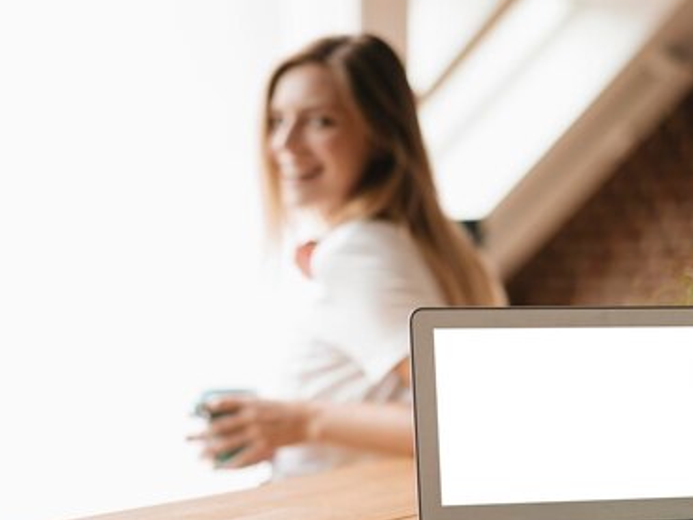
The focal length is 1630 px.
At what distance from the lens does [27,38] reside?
442 centimetres

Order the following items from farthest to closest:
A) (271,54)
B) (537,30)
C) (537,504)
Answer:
(537,30) → (271,54) → (537,504)

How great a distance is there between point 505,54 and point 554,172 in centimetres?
67

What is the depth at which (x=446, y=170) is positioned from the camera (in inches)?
259

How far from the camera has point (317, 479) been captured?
6.78 feet

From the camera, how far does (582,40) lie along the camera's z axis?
6517mm

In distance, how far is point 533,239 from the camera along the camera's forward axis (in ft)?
23.8

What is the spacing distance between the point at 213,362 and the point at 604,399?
9.78 feet

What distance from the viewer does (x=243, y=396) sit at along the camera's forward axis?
88.6 inches

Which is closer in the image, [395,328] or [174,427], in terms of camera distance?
[395,328]

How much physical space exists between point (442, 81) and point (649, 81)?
158cm

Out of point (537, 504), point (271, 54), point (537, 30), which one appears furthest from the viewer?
point (537, 30)

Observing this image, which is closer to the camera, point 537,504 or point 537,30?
point 537,504

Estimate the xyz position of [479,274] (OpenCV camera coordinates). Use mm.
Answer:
(212, 24, 2586)

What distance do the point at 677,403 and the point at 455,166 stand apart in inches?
201

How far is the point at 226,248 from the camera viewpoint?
4.40m

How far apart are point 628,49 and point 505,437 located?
520cm

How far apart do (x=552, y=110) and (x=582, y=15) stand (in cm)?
39

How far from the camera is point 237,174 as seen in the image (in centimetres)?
440

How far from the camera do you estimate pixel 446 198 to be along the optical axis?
661cm

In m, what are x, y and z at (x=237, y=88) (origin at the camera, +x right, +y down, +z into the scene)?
(-0.29, -0.46, 4.36)

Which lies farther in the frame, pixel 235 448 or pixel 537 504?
pixel 235 448

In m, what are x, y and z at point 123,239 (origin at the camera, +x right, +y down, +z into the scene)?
(-0.61, -0.06, 4.45)
